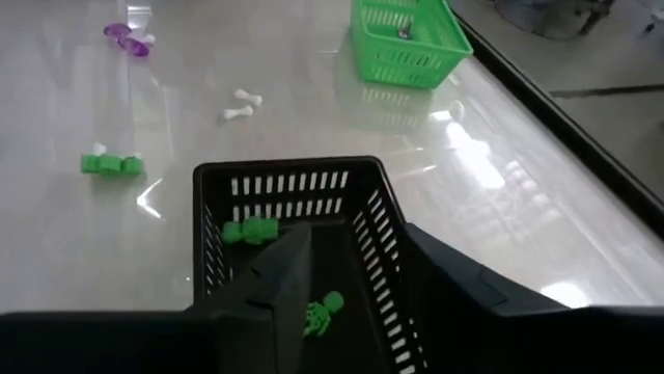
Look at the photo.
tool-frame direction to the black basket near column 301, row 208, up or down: Down
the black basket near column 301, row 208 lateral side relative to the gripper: Left
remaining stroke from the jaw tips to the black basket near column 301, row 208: 0.111 metres
